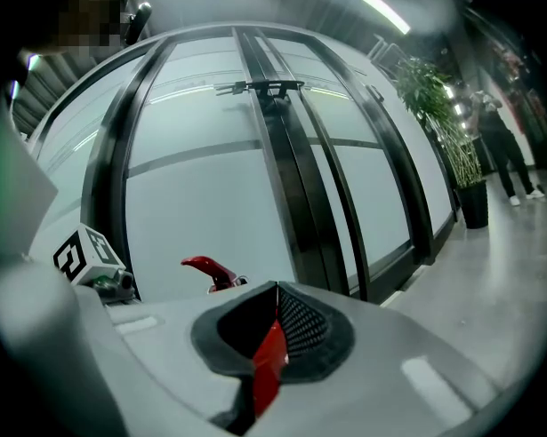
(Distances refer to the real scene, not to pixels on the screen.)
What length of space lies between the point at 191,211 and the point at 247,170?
24.5 centimetres

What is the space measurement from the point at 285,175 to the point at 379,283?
0.679 meters

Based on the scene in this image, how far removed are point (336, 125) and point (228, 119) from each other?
22.58 inches

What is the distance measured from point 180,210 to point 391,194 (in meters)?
1.046

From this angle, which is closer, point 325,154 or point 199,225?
point 199,225

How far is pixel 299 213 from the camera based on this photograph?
0.478 m

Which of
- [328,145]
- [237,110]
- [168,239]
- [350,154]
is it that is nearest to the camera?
[168,239]

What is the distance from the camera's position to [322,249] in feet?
1.560

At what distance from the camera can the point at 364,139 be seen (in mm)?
652

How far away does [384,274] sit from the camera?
20.94 inches

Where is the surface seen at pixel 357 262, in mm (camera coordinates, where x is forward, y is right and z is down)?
(433, 310, 164)

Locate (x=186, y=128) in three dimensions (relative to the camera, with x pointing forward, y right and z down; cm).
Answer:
(45.7, -38.0, -38.7)

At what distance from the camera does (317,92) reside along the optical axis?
0.642 m

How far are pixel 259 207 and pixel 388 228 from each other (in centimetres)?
68.3

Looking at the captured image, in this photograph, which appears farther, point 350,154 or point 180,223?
point 350,154

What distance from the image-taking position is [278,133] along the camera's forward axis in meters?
0.515

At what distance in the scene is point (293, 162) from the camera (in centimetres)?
50.6

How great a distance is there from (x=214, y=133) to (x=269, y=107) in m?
0.292

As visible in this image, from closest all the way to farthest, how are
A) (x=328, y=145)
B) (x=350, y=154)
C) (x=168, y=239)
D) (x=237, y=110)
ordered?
(x=168, y=239) < (x=328, y=145) < (x=237, y=110) < (x=350, y=154)

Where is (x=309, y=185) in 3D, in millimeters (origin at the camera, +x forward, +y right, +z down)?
(504, 142, -130)

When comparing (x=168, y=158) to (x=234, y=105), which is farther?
(x=234, y=105)

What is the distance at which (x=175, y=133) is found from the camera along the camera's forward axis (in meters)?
0.445

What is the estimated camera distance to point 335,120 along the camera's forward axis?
0.624 metres
